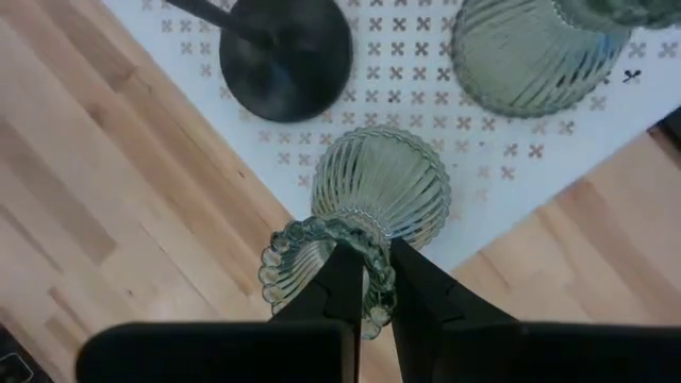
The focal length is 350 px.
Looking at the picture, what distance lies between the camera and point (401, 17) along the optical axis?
0.165 m

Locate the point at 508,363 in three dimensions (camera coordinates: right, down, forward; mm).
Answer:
(18, 19, 38)

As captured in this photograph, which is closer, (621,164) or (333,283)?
(333,283)

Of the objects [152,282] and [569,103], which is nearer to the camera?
[569,103]

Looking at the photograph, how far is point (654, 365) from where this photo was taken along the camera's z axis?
0.036 m

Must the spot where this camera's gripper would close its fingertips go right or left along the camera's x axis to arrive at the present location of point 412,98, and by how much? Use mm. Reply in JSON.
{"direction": "right", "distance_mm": 24}

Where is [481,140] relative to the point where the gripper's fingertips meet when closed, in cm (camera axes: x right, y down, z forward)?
(5.7, -4.4, 5.9)

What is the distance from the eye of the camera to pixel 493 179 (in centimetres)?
17.0

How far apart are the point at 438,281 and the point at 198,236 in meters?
0.365

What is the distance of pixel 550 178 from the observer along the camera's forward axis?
0.540 feet

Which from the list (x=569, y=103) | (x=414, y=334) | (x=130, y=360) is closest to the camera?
(x=130, y=360)

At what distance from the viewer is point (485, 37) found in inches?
5.69

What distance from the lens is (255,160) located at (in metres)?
0.192

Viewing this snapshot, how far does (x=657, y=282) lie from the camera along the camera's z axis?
0.306 meters

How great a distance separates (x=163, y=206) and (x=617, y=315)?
47.3 cm

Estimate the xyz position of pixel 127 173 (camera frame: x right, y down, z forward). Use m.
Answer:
(-0.245, -0.023, 0.393)

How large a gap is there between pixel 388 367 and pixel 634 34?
348 mm

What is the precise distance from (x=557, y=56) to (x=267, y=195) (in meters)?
0.285

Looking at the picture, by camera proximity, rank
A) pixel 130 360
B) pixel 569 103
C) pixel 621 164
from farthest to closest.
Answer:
pixel 621 164 → pixel 569 103 → pixel 130 360

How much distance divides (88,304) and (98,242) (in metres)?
0.090

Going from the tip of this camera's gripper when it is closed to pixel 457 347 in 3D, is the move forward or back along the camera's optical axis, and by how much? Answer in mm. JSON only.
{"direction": "back", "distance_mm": 59}

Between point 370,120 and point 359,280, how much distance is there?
0.116 metres

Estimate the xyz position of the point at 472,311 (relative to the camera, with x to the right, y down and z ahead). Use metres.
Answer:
(0.023, 0.021, 0.061)

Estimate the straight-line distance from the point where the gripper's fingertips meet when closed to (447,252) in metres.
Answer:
0.085

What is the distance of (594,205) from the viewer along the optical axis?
30.5 centimetres

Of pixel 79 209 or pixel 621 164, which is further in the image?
pixel 79 209

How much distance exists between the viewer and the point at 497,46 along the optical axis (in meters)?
0.144
